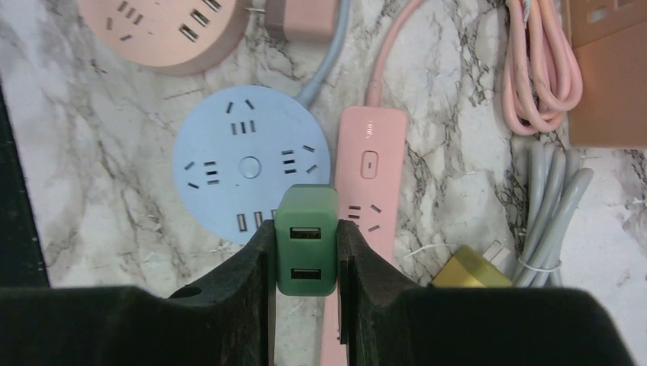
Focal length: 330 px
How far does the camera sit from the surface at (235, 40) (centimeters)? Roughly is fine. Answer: The surface at (235, 40) sits about 23 cm away.
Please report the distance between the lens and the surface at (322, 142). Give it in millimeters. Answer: Somewhere near 218 mm.
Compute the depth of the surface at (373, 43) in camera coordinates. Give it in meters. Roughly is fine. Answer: Approximately 0.24 m.
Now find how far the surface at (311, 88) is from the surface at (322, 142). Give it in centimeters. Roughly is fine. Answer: About 4 cm apart.
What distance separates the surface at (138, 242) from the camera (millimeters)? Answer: It's 261 mm away.
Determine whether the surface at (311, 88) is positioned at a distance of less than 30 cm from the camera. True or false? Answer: true
